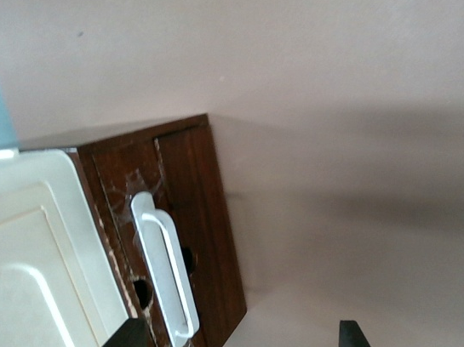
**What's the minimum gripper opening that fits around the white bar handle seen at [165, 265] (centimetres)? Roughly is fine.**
4 centimetres

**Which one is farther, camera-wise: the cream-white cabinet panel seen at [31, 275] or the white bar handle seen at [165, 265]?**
The white bar handle

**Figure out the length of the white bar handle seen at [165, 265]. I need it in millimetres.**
193 millimetres

